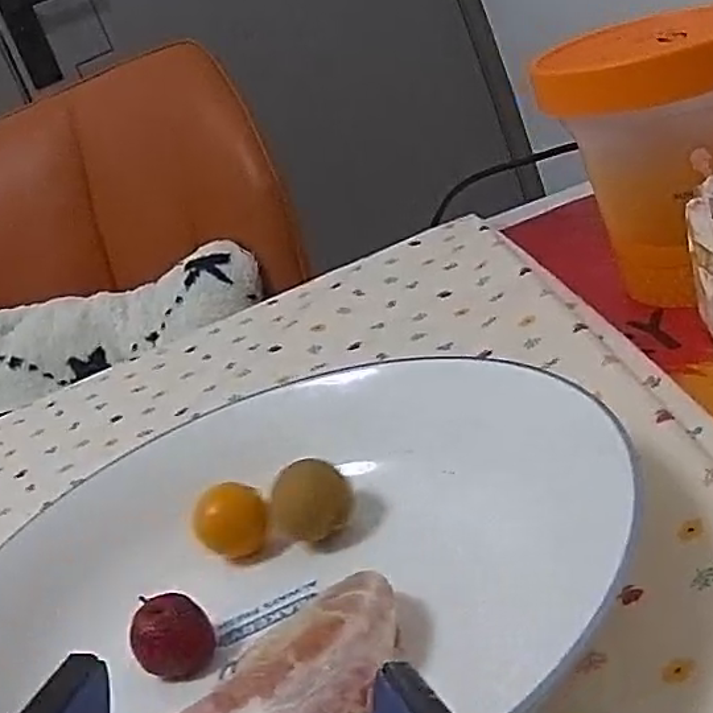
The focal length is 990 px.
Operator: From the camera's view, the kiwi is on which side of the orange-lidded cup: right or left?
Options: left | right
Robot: left
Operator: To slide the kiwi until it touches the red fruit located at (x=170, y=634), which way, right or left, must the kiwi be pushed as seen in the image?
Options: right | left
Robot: left
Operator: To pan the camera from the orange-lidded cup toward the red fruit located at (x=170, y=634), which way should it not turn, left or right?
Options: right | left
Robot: right
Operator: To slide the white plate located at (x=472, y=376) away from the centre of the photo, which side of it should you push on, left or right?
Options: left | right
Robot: left
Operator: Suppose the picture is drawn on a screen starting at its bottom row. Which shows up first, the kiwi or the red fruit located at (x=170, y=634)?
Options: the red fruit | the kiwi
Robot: the red fruit
